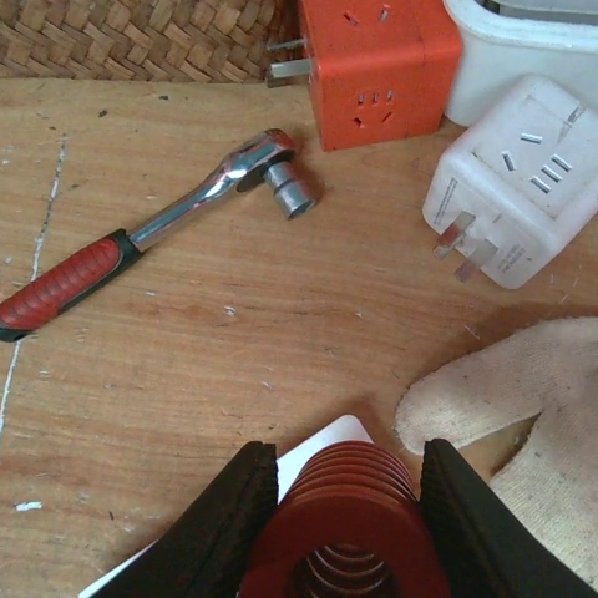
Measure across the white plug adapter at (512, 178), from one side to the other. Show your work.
True span ≈ 5.5 cm
Edges: (463, 133), (574, 236)
Span in the image = √((574 - 463)² + (236 - 133)²) = 151 px
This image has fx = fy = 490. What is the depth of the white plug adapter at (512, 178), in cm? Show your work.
Distance from the camera = focal length · true span / span in the image = 490 · 5.5 / 151 = 17.8 cm
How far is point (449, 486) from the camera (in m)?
0.072
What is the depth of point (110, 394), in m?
0.205
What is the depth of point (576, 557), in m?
0.162
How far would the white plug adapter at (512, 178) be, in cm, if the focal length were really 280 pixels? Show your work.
Distance from the camera = focal length · true span / span in the image = 280 · 5.5 / 151 = 10.2 cm
